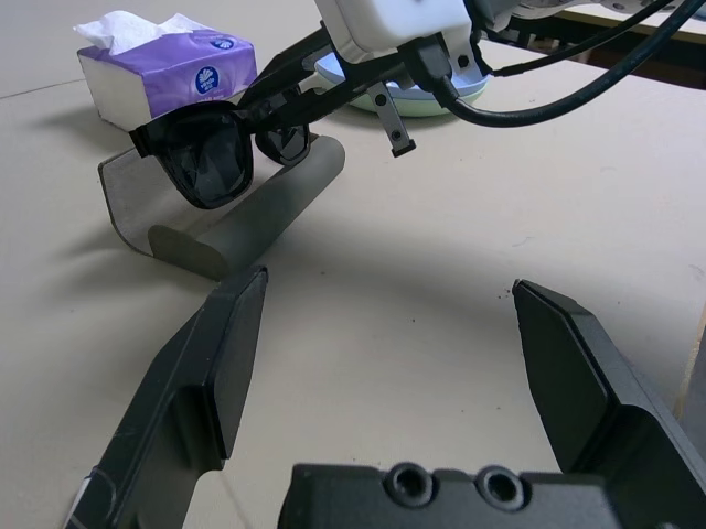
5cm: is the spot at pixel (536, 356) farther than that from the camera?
yep
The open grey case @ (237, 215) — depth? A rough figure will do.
27cm
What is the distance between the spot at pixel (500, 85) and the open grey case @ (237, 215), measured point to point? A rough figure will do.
42cm
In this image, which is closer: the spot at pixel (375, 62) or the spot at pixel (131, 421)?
the spot at pixel (131, 421)
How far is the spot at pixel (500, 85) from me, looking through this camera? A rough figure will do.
54cm
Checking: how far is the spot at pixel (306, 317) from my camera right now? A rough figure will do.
24cm
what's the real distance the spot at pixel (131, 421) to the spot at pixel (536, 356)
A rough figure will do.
9cm
